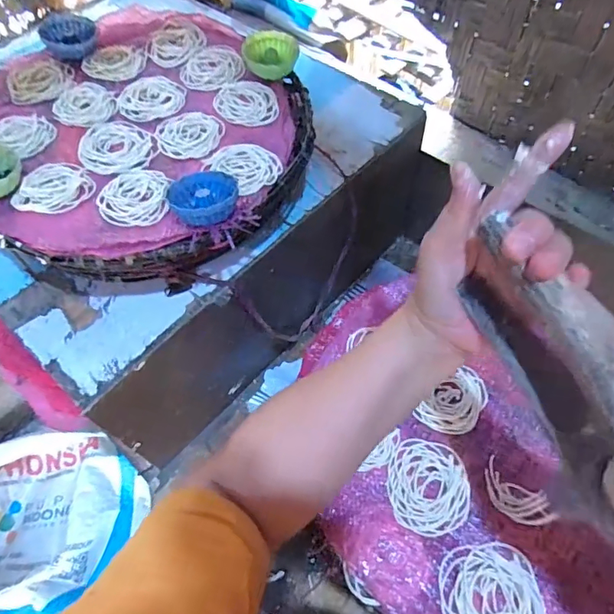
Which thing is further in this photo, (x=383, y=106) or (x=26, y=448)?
(x=26, y=448)

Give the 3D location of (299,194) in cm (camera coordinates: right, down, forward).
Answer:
(-0.8, -12.6, 51.6)

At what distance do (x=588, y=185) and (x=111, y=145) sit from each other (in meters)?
0.666

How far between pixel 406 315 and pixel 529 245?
0.299ft

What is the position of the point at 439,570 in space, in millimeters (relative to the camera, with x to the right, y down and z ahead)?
(100, 198, 346)

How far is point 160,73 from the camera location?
0.524 m

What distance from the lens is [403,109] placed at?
588 mm

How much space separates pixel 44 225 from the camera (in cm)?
40.1

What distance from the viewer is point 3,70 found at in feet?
1.687

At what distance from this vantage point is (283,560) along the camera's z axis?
537mm

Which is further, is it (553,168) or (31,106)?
(553,168)

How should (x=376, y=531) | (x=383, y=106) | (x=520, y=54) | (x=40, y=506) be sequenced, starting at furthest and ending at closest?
(x=40, y=506) → (x=520, y=54) → (x=383, y=106) → (x=376, y=531)

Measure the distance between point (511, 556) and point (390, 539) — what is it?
0.091 m

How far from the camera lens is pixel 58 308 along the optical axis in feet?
1.467

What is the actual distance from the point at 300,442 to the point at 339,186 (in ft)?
1.071

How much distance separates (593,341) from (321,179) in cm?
36.1

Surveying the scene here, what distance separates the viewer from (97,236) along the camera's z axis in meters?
0.388

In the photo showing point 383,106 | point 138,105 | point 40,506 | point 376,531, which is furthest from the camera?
point 40,506

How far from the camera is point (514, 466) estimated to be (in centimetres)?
38.2

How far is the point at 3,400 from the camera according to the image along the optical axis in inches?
49.97

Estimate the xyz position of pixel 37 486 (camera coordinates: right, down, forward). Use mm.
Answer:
(-757, 505, 1298)

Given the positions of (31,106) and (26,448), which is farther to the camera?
(26,448)

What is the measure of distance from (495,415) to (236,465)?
243mm
